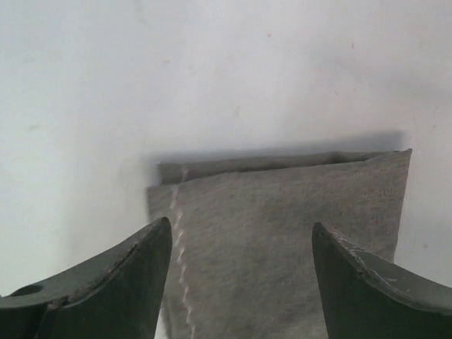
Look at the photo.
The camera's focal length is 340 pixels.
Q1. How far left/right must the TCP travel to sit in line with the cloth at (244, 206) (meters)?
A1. 0.004 m to the right.

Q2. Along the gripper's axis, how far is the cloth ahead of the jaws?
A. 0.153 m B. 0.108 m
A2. B

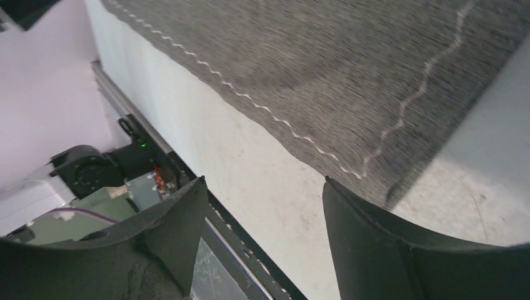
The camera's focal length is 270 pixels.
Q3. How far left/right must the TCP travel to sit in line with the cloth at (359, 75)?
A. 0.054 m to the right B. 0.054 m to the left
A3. A

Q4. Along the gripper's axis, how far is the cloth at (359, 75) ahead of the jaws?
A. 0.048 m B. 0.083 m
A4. A

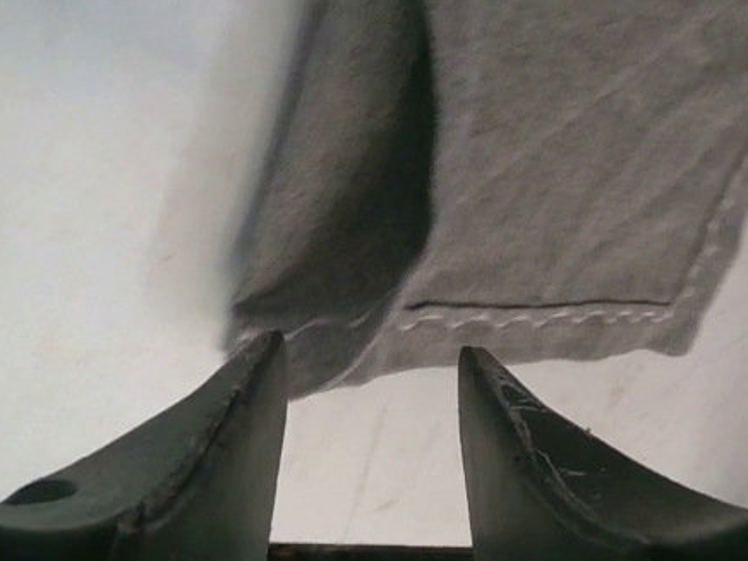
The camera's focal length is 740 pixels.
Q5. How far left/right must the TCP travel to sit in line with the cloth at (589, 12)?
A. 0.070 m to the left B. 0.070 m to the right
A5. B

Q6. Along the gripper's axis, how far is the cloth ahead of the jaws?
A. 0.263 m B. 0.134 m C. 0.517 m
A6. B

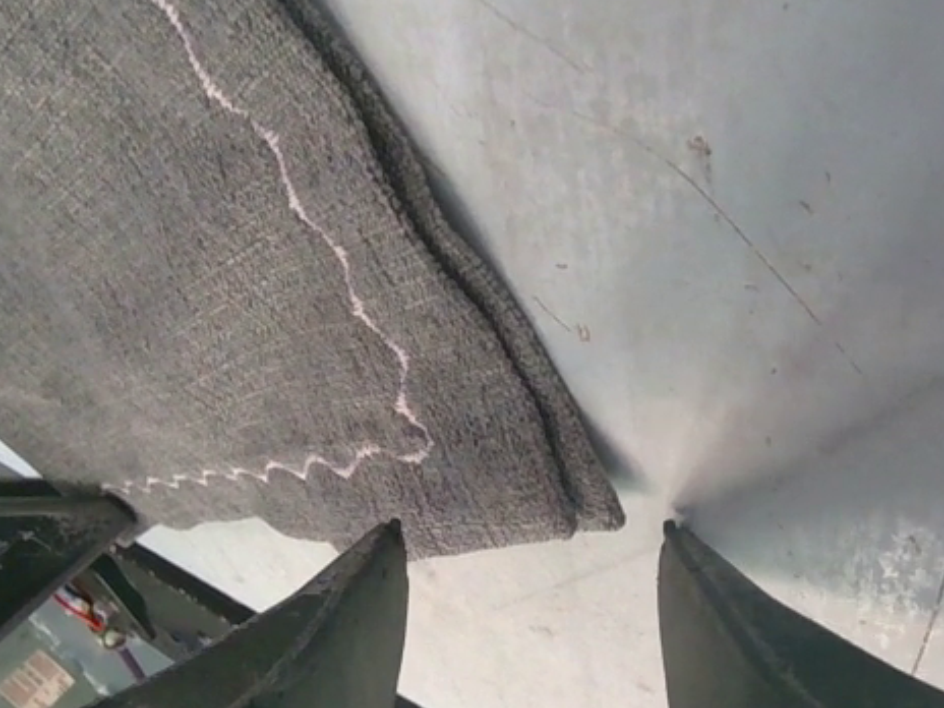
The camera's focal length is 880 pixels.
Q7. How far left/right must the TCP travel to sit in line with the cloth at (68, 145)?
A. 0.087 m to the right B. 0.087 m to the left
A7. B

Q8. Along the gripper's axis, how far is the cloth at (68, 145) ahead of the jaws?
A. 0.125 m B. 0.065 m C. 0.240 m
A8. B

